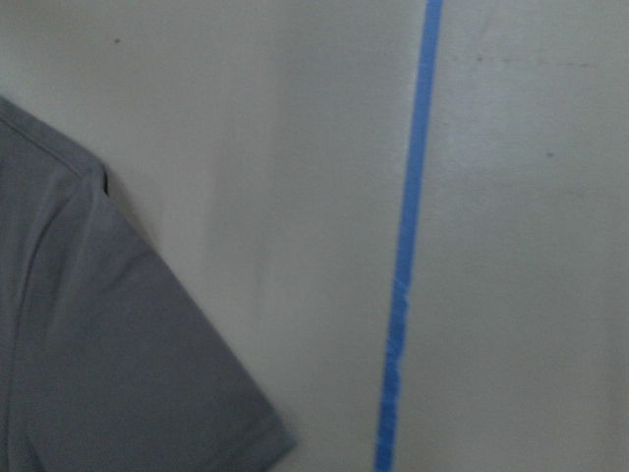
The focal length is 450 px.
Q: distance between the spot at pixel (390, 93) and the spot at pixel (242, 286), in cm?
approx. 15.1 centimeters
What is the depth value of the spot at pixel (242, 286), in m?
approx. 0.276 meters
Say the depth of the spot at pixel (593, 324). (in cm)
approx. 24.5 centimeters
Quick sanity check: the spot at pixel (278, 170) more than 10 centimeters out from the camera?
yes
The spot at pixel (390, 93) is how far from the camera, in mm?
approx. 285 millimeters
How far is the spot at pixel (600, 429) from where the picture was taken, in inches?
approx. 9.3 inches
